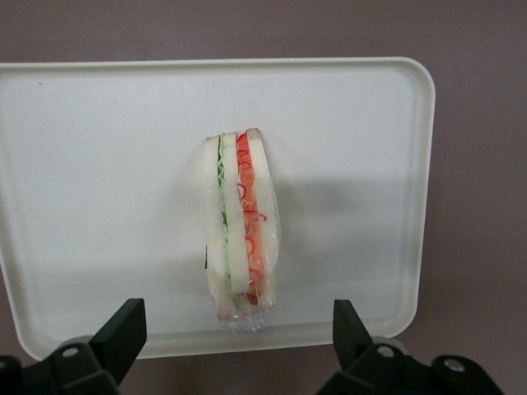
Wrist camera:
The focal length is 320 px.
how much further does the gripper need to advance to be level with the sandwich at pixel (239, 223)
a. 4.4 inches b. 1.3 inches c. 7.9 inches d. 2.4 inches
d
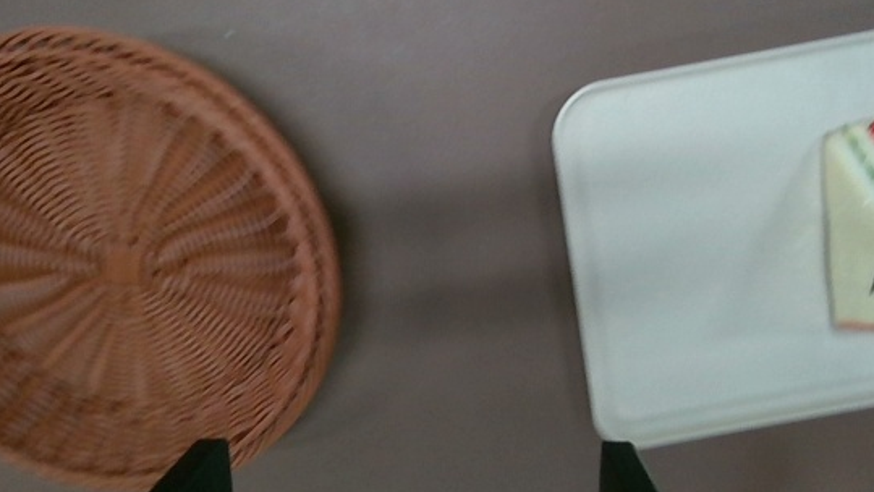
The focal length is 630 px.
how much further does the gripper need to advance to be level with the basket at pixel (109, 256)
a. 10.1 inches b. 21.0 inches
a
